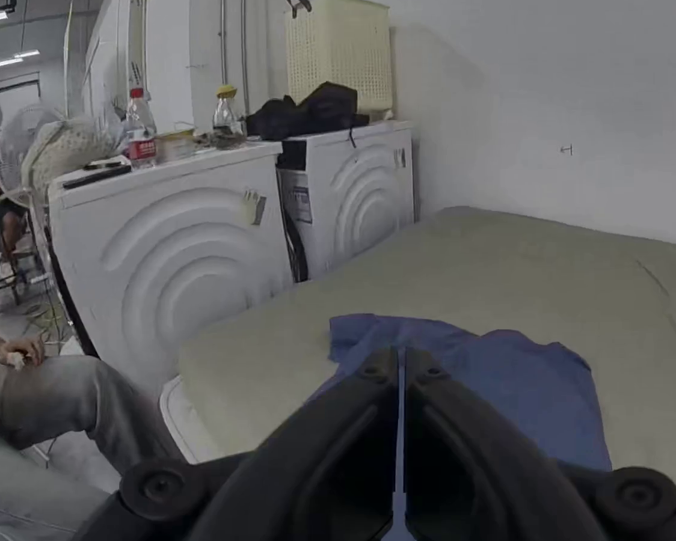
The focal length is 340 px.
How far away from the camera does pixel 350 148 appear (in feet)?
3.270

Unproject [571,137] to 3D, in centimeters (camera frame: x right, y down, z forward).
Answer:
(79.4, -43.6, 91.2)

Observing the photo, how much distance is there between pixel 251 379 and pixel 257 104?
1477 millimetres

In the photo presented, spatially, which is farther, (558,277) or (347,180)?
(347,180)

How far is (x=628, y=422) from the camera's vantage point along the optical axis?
333 mm

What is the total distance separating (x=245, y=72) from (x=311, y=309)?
136.9 centimetres

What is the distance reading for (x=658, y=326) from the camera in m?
0.463

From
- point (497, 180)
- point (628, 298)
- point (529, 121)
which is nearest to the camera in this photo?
point (628, 298)

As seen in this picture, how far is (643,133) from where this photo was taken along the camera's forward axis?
28.50 inches

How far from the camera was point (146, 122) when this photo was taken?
2.010 ft

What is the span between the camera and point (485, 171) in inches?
47.14

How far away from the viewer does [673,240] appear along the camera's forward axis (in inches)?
30.35

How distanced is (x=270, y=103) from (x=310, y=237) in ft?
1.697

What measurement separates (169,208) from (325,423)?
0.697 m

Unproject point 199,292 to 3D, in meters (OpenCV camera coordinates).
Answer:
(-0.319, 0.059, 0.763)

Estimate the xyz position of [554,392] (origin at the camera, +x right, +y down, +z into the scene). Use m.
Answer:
(0.296, 0.191, 0.407)

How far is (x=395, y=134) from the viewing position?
1.147 metres

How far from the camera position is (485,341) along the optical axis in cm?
53.0

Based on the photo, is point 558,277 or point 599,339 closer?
point 599,339

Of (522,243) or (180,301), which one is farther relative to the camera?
(522,243)

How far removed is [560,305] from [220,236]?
760 millimetres

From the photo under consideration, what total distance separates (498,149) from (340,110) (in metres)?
0.623

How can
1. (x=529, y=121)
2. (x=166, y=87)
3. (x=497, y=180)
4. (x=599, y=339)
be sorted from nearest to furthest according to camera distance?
(x=599, y=339), (x=529, y=121), (x=497, y=180), (x=166, y=87)
